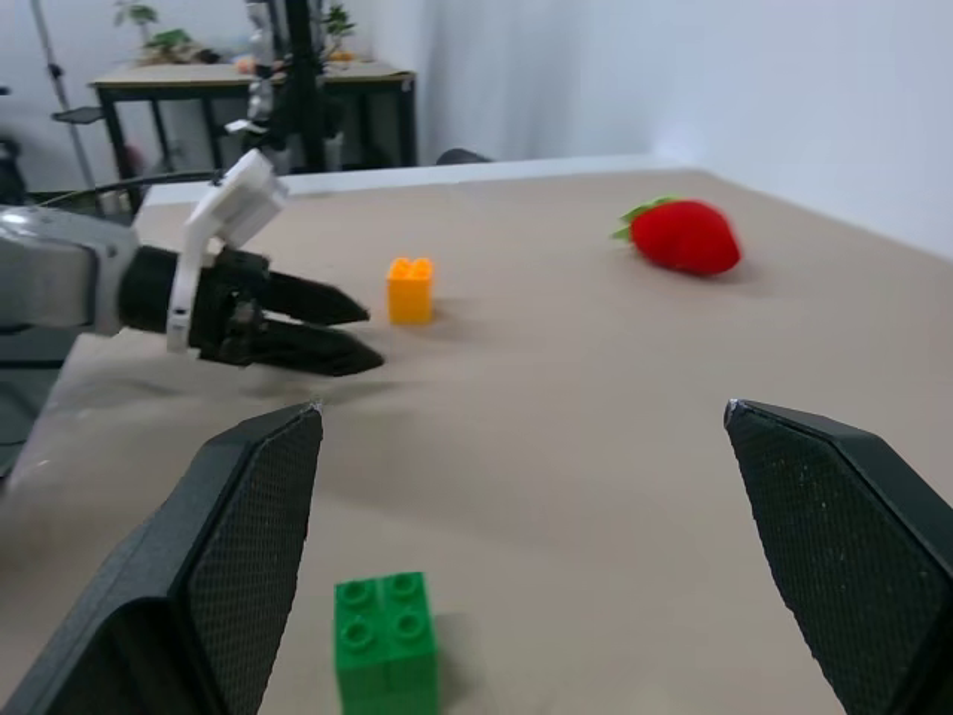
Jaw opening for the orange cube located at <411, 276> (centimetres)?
2.9 cm
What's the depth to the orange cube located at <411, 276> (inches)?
16.4 in
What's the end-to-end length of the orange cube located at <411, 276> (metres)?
0.046 m
